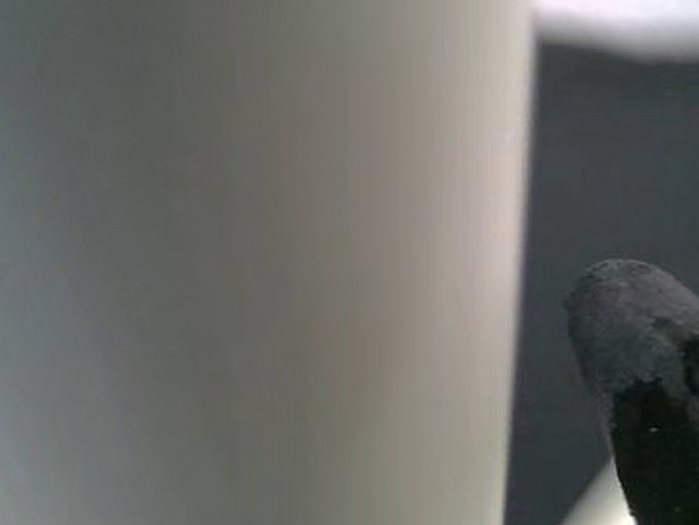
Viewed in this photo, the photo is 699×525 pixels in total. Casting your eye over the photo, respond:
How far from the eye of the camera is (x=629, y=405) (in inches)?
3.15

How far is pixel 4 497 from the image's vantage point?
0.208ft

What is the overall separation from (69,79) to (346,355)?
0.03 metres

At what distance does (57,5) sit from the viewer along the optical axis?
46mm

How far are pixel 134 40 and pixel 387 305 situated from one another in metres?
0.03

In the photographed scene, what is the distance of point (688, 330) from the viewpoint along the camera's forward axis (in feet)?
0.27

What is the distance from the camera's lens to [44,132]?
49mm

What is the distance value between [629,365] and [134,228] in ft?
0.19

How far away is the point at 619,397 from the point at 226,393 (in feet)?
0.16

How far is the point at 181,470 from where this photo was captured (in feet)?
0.18

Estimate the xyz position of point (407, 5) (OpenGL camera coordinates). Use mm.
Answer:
(6, 26, -69)

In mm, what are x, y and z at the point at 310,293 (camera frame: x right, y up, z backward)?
(-3, -2, -55)

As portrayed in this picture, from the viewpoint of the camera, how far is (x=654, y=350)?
7.7 cm

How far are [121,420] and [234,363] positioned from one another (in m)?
0.01

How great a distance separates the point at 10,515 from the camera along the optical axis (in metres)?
0.06

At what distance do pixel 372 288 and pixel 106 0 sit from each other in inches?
1.25

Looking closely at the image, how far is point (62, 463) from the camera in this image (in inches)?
2.27

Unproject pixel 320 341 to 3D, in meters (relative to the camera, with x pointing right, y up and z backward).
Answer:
(-0.002, -0.007, -0.056)
